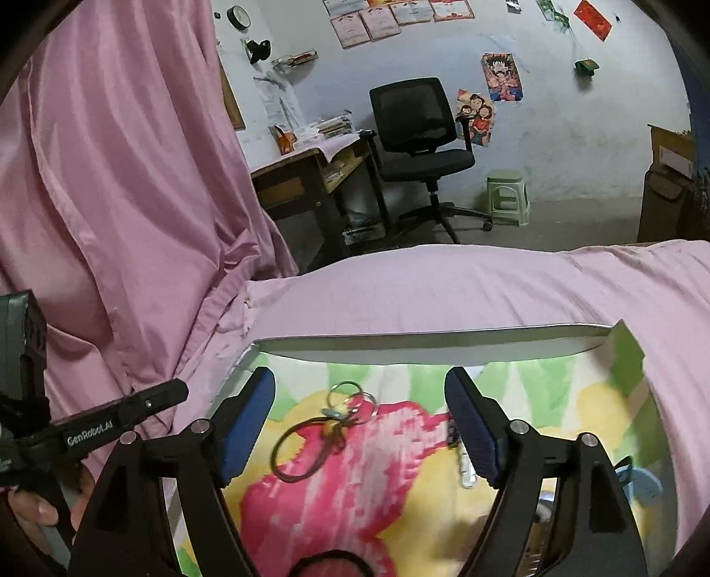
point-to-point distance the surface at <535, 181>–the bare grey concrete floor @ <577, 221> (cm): 44.5
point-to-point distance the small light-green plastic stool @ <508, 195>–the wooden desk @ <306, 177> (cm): 133.1
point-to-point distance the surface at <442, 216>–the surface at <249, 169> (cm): 108.9
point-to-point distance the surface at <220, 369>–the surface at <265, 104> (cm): 135.8
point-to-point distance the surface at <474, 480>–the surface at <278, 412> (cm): 16.4
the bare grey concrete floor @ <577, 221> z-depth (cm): 128.8
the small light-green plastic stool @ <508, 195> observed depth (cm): 142.7
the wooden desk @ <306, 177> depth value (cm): 73.3
